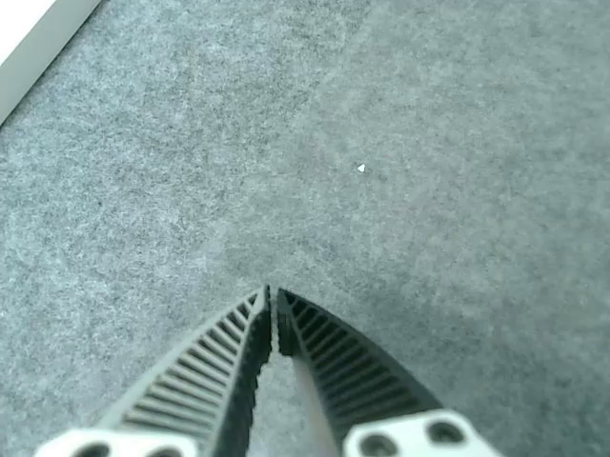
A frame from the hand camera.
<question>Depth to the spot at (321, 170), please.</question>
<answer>20.6 centimeters</answer>
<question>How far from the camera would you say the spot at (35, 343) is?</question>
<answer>19.1 centimeters</answer>
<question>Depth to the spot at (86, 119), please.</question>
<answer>23.0 centimeters</answer>
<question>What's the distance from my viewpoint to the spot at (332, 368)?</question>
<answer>10.1 centimeters</answer>
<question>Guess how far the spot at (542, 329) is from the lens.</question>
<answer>17.3 centimeters</answer>
